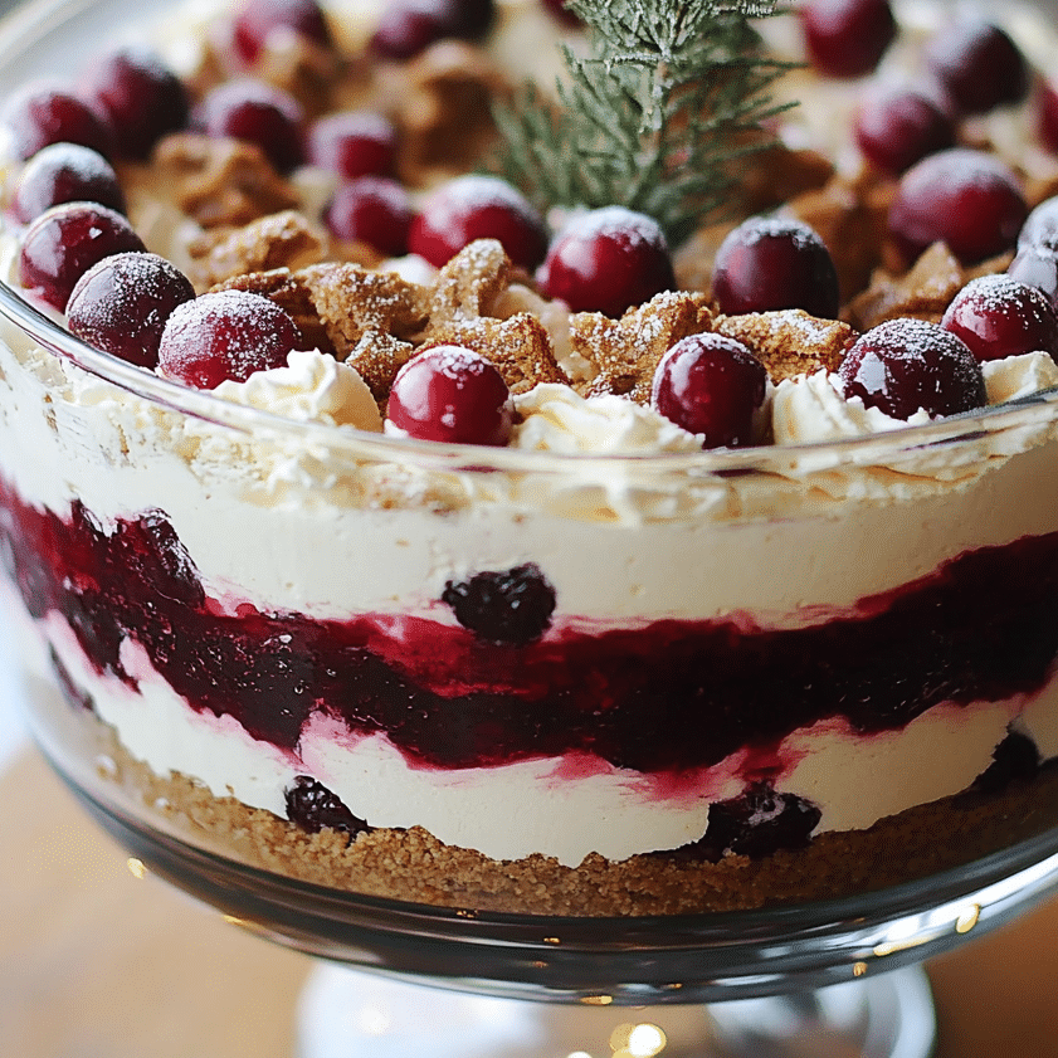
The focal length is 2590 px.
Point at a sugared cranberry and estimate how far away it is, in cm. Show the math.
Pixel: (912, 370)
Edges: (843, 360), (985, 384)
Apparent span = sqrt((985 - 843)**2 + (384 - 360)**2) = 144 px
Real span ~ 1.9 cm
Distance = focal length * real span / apparent span = 2590 * 1.9 / 144 = 34.2 cm
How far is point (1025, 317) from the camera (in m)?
0.361
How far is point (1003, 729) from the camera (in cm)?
34.7
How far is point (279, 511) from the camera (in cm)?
32.7
